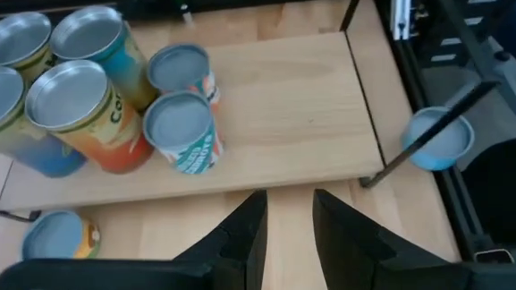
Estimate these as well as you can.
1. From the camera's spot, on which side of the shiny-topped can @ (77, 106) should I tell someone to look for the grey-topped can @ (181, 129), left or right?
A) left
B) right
B
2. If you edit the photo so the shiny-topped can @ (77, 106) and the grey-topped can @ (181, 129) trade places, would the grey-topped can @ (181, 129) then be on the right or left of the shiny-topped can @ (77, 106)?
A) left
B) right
A
